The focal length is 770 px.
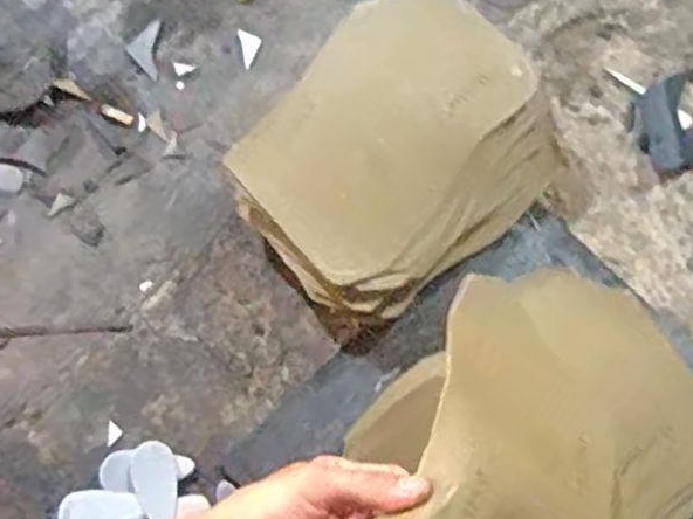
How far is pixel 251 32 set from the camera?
2.671ft

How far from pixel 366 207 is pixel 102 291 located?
245mm

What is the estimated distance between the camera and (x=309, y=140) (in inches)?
25.16

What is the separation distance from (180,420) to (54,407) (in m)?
0.10

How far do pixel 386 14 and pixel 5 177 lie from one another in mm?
408

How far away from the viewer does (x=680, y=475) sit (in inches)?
21.17

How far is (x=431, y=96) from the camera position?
63.5 cm

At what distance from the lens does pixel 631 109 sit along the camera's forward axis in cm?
71.3

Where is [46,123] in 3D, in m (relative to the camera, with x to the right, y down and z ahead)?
(-0.305, -0.141, 0.783)

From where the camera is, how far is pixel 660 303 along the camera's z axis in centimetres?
65.5

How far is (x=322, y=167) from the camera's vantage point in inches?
24.83

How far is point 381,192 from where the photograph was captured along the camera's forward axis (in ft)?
2.03

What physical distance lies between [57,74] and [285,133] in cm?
30.1

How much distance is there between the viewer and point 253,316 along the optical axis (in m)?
0.66

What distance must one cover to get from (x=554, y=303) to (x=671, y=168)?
223 millimetres

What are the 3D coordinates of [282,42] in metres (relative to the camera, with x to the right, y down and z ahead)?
(-0.067, -0.232, 0.804)

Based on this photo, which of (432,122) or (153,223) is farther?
(153,223)

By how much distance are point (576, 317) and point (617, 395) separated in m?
0.06

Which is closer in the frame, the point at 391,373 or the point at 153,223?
the point at 391,373

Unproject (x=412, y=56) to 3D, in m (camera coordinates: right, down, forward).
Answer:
(0.057, -0.174, 0.644)
